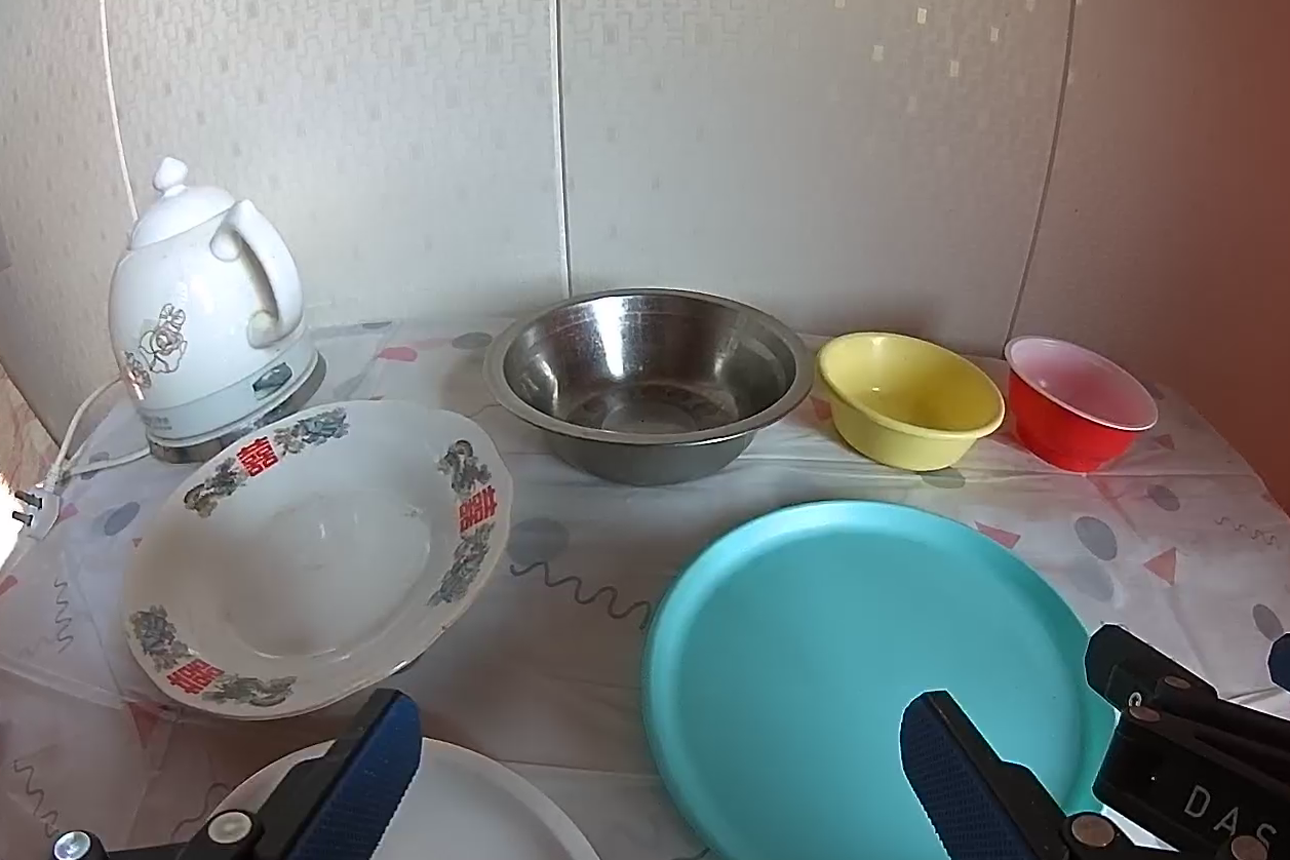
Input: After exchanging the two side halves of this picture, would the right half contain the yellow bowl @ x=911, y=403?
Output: no
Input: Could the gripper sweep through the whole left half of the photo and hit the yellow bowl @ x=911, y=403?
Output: no
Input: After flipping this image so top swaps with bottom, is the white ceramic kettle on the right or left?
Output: left
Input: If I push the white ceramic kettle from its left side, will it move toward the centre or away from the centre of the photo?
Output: toward the centre
